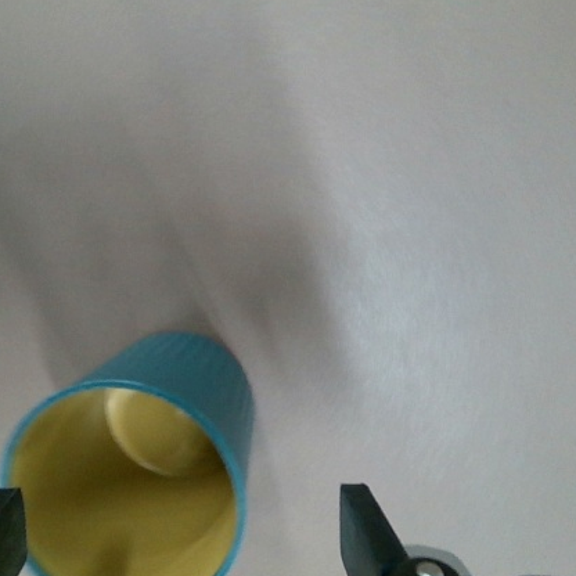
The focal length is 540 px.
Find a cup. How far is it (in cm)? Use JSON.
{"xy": [126, 464], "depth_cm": 24.4}
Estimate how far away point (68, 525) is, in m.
0.191
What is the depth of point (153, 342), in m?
0.229
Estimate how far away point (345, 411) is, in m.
0.243
